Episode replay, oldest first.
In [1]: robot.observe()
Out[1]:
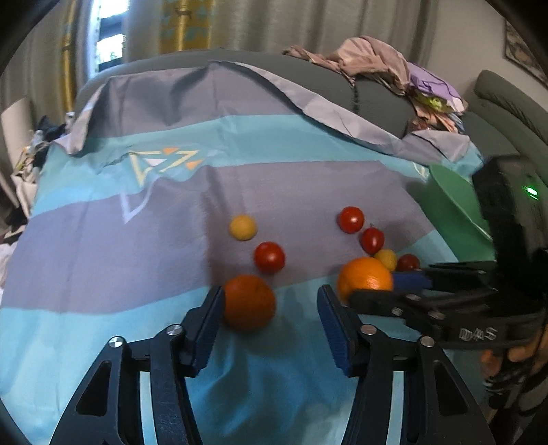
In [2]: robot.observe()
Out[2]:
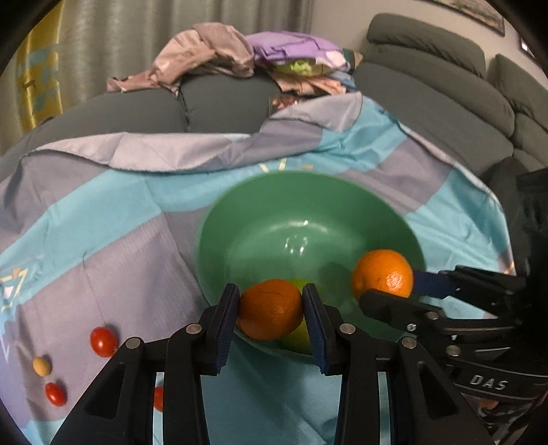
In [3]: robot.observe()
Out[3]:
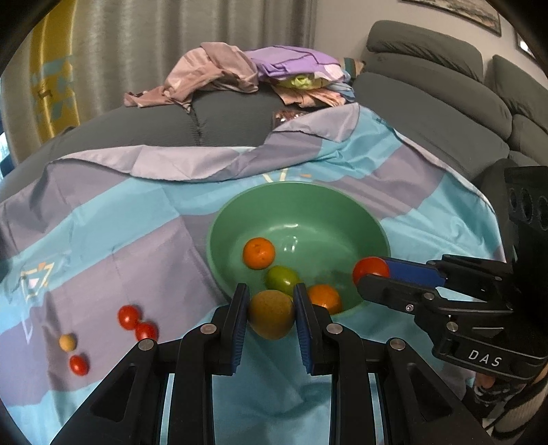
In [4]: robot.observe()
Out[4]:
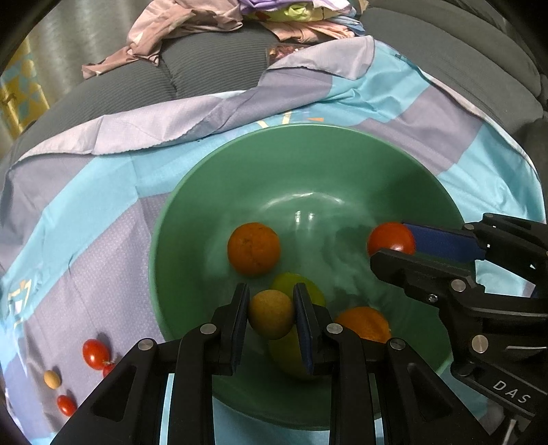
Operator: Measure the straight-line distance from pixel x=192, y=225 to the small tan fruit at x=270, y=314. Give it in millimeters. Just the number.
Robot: 86
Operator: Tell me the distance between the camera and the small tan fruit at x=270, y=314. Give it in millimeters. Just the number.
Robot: 98
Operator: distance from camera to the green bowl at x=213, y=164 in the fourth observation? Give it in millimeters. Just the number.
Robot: 146
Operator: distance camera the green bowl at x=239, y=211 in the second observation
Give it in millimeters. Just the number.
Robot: 219
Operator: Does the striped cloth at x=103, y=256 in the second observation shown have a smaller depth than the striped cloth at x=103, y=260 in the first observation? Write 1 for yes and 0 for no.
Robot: 0
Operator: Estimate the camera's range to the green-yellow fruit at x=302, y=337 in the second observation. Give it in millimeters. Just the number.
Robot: 149
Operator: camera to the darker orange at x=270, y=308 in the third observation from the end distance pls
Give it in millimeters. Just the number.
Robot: 105
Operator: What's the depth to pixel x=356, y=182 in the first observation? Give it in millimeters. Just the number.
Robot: 289
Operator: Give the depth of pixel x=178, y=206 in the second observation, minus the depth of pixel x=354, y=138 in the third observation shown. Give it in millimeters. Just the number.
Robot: -276
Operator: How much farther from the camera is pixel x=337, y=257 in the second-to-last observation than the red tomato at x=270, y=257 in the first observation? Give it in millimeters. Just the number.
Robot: 113
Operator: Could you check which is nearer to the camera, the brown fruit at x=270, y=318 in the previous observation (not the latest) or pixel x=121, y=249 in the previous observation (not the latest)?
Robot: brown fruit at x=270, y=318 in the previous observation (not the latest)
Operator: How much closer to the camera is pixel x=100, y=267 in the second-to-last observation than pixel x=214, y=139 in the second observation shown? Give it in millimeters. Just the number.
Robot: 148
